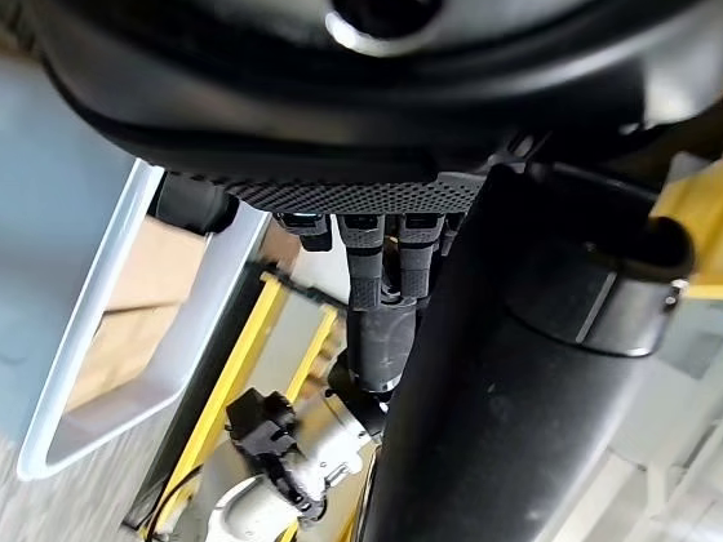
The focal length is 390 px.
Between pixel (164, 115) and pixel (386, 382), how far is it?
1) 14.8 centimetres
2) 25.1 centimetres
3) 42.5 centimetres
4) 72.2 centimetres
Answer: 2
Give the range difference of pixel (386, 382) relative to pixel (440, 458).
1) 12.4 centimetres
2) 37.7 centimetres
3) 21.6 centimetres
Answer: 3
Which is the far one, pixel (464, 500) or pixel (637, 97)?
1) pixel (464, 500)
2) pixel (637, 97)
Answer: 1
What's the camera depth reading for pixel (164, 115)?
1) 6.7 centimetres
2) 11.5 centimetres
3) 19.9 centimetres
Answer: 1
